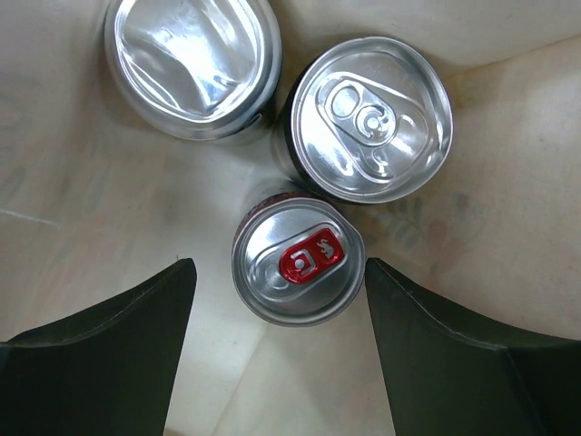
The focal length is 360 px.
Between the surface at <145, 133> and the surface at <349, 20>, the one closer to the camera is the surface at <349, 20>.
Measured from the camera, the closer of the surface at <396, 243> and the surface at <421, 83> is the surface at <421, 83>.
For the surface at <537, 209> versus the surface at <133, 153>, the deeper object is the surface at <133, 153>.
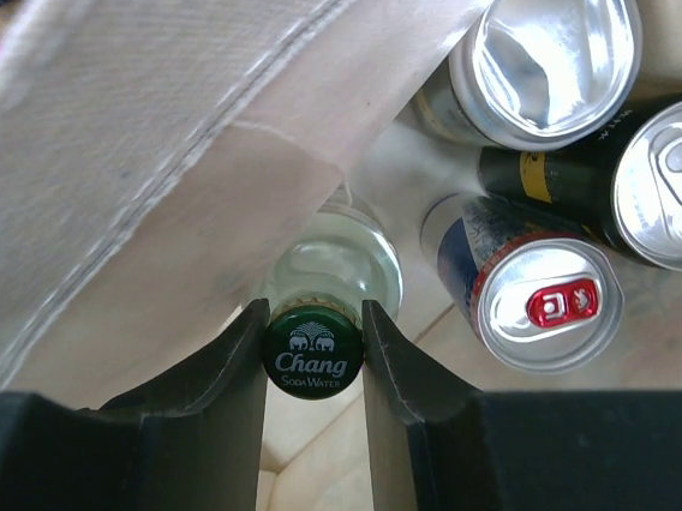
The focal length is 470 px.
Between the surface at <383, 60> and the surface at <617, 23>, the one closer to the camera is the surface at <383, 60>.
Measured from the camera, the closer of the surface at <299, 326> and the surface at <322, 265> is the surface at <299, 326>.
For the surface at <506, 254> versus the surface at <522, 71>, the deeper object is the surface at <506, 254>.
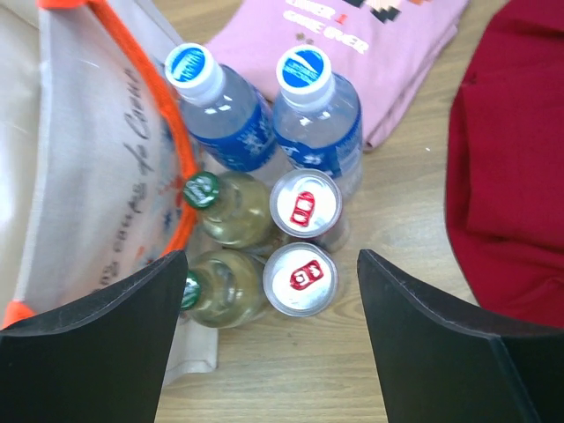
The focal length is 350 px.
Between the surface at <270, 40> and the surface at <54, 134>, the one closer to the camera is the surface at <54, 134>.
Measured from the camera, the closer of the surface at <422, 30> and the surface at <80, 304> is the surface at <80, 304>.
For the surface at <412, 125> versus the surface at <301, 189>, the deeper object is the surface at <412, 125>.
